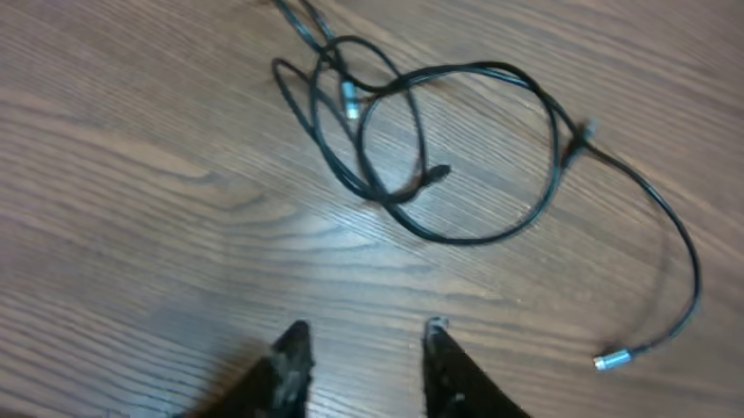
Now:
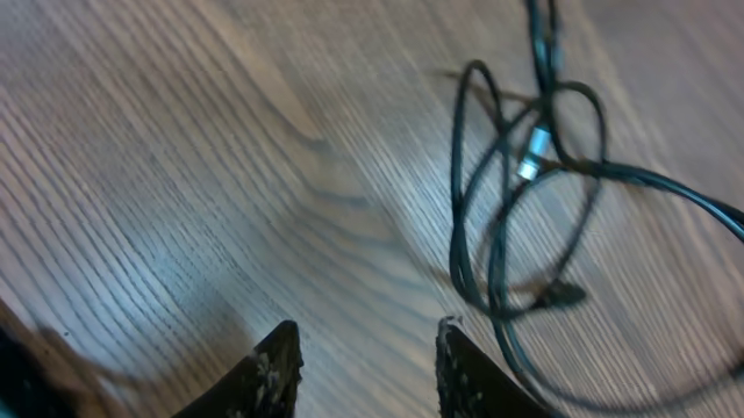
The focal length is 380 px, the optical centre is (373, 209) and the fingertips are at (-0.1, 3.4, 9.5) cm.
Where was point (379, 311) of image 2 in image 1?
[319, 262]
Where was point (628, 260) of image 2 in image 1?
[458, 134]
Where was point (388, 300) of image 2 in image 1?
[320, 250]
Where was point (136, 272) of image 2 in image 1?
[133, 338]
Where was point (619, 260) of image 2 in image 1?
[452, 137]
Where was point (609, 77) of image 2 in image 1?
[369, 26]
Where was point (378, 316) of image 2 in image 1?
[320, 265]
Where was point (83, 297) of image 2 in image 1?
[103, 380]
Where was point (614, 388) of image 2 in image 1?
[503, 219]
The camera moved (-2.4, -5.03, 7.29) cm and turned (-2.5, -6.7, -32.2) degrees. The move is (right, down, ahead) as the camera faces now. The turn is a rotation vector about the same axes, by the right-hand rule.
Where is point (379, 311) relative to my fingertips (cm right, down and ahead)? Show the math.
Match in image 1: (319, 262)
Lens distortion: small
With the camera's turn undone = (319, 262) rotated by (2.5, 6.7, 32.2) degrees = (347, 221)
Parallax in y = 221 - 311 = -90 px
Pixels from centre = 221 - 209 = 12 px
Depth = (focal length * move down - pixels from centre * move ahead) / parallax = (380 * (-5.03) - 12 * 7.29) / (-90) = (-1911.4 - 87.48) / (-90) = -1998.88 / (-90) = 22.2 cm
Right of the camera = (x - centre x) * depth / focal length = (379 - 373) * 22.2 / 380 = 0.4 cm
Down from the camera = (y - centre y) * depth / focal length = (311 - 209) * 22.2 / 380 = 6.0 cm
Offset = (right, down, depth) - fingertips = (0.4, 6.0, 22.2) - (-0.1, 3.4, 9.5) = (0.5, 2.6, 12.7) cm
Would the fingertips close on that exact spot? no
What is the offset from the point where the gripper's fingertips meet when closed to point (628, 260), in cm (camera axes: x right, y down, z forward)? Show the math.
Match in image 1: (458, 134)
Lens distortion: small
With the camera's turn undone = (458, 134) rotated by (2.5, 6.7, 32.2) degrees = (538, 186)
Parallax in x = 538 - 628 = -90 px
Pixels from centre = 538 - 373 = 165 px
Depth = (focal length * move right - pixels from centre * move ahead) / parallax = (380 * (-2.4) - 165 * 7.29) / (-90) = (-912 - 1202.85) / (-90) = -2114.85 / (-90) = 23.5 cm
Right of the camera ≈ 16.0 cm
Down from the camera ≈ 3.2 cm
Offset = (right, down, depth) - fingertips = (16.0, 3.2, 23.5) - (-0.1, 3.4, 9.5) = (16.1, -0.2, 14.0) cm
Would the fingertips close on that exact spot? no
